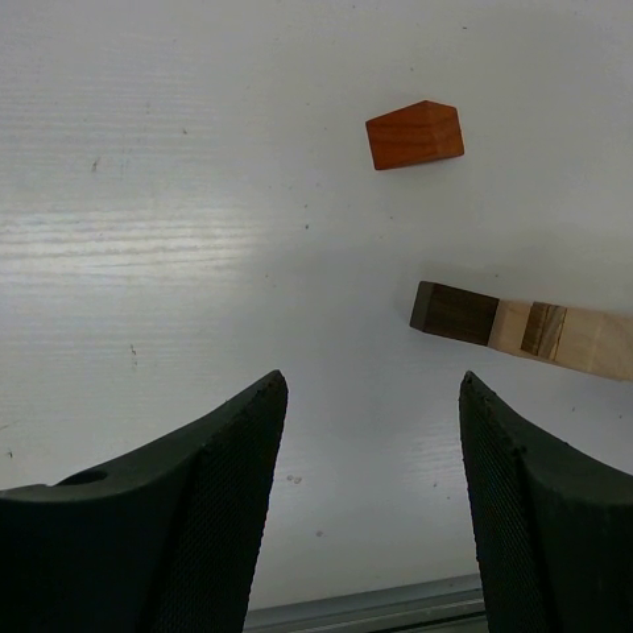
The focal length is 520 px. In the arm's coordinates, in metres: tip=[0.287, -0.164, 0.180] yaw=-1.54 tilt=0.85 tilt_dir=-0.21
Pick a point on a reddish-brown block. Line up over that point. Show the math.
Reddish-brown block: at (421, 132)
Going straight down, the gripper lands at: (306, 330)
Offset right in the image ≈ 0.061 m
Offset up in the image ≈ 0.113 m
Image right, in the arm's axes = (cos(yaw), sin(yaw)) = (cos(-1.54), sin(-1.54)) = (0.031, -1.000)
Image up, in the arm's axes = (-sin(yaw), cos(yaw)) = (1.000, 0.031)
Move = offset right × image right + offset up × image up = 0.061 × (0.031, -1.000) + 0.113 × (1.000, 0.031) = (0.115, -0.057) m
New position = tip + move = (0.287, -0.164) + (0.115, -0.057) = (0.402, -0.221) m
Length of the move = √(0.115² + (-0.057)²) = 0.128 m
Lined up before moving (within 0.02 m)? 0.128 ≥ 0.02, so no
